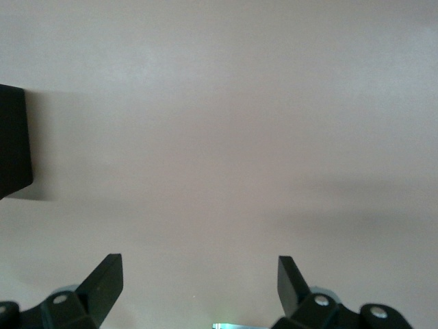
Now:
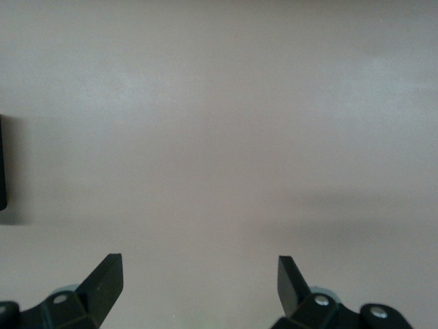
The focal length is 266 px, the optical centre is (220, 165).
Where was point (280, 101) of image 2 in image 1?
[314, 76]
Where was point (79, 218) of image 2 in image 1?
[101, 196]
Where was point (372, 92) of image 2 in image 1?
[420, 66]
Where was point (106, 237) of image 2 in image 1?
[127, 216]
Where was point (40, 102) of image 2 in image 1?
[62, 77]
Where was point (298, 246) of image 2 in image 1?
[325, 233]
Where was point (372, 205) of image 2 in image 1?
[410, 194]
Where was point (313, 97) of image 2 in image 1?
[351, 73]
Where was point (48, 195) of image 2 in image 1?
[71, 172]
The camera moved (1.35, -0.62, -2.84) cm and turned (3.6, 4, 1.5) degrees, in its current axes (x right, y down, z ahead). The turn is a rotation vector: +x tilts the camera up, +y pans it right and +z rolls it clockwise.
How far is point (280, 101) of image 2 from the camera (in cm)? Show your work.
In image 1: (314, 76)
Lens distortion: small
With the camera's turn undone = (314, 76) rotated by (-3.6, -4, -1.5) degrees = (290, 94)
Shift in x = 290 - 280 = 10 px
Pixels from centre = 290 - 220 = 70 px
Depth = (focal length * move right - pixels from centre * move ahead) / shift = (266 * 1.35 - 70 * (-2.84)) / 10 = (359.1 - (-198.8)) / 10 = 557.9 / 10 = 55.8 cm
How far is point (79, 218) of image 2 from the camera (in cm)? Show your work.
In image 1: (101, 196)
Lens distortion: small
With the camera's turn undone = (101, 196) rotated by (-3.6, -4, -1.5) degrees = (78, 218)
Shift in x = 78 - 79 = -1 px, too small to triangulate
Estimated depth ≈ 61.2 cm
